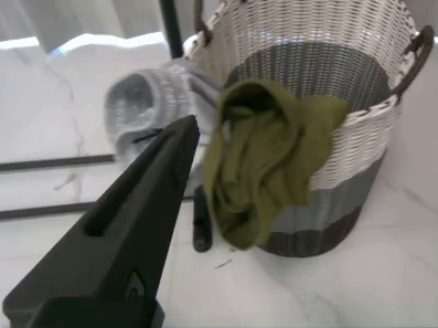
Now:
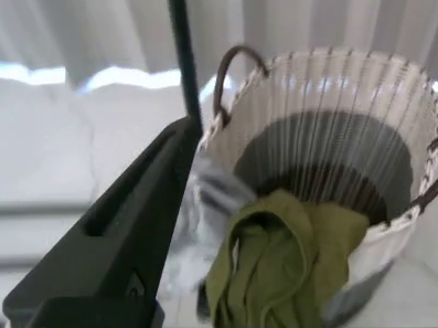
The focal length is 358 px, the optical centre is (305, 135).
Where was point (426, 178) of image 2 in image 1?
[400, 73]
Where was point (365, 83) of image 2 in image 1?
[342, 11]
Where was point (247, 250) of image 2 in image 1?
[238, 131]
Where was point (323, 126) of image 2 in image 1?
[303, 57]
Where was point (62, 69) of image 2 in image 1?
[33, 37]
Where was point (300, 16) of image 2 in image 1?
out of view
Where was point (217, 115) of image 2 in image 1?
[199, 31]
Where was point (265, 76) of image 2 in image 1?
[243, 1]
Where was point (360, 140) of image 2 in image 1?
[340, 72]
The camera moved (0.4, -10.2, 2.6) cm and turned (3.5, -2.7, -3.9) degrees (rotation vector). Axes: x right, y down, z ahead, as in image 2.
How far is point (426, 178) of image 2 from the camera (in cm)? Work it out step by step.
In image 1: (400, 73)
Lens distortion: small
With the camera's turn undone = (400, 73) rotated by (-3.5, 2.7, 3.9) degrees = (421, 102)
Parallax in y = 102 - 178 = -76 px
Pixels from centre = 102 - 135 = -33 px
Depth = (focal length * move down - pixels from centre * move ahead) / parallax = (358 * (-10.2) - (-33) * 2.6) / (-76) = (-3651.6 - (-85.8)) / (-76) = -3565.8 / (-76) = 46.9 cm
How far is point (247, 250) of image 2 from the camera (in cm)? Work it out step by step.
In image 1: (238, 131)
Lens distortion: small
With the camera's turn undone = (238, 131) rotated by (-3.5, 2.7, 3.9) degrees = (255, 149)
Parallax in y = 149 - 250 = -101 px
Pixels from centre = 149 - 135 = 14 px
Depth = (focal length * move down - pixels from centre * move ahead) / parallax = (358 * (-10.2) - 14 * 2.6) / (-101) = (-3651.6 - 36.4) / (-101) = -3688 / (-101) = 36.5 cm
